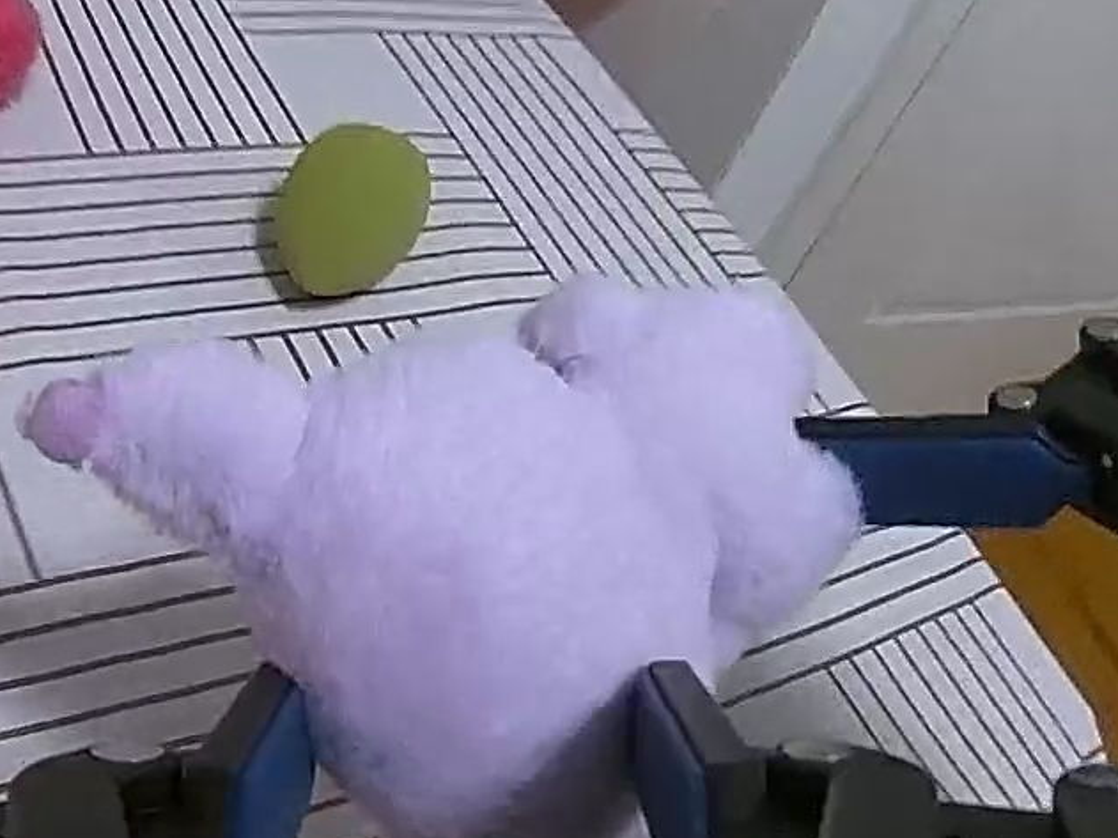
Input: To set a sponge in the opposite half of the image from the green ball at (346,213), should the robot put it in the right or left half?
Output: Right
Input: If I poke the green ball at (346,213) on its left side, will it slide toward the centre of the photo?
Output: Yes
